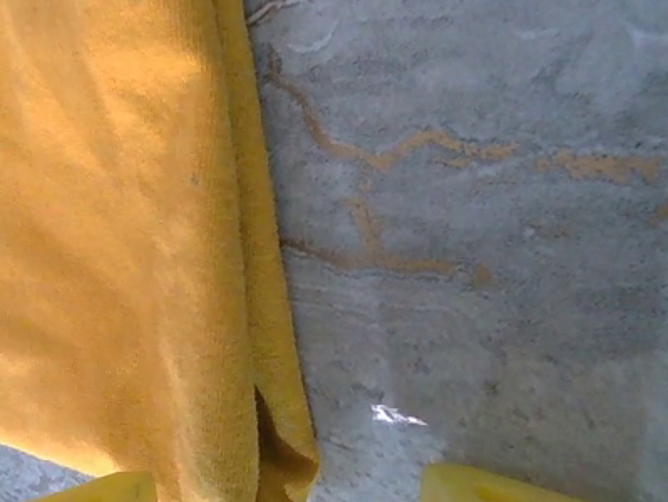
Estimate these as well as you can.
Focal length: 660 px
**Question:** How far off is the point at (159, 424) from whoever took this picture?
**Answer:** 11.5cm

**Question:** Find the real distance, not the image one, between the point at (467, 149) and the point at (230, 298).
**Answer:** 4.1cm

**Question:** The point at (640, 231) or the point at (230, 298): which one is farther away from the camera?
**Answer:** The point at (230, 298)

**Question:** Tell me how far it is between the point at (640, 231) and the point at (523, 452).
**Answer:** 3.3cm

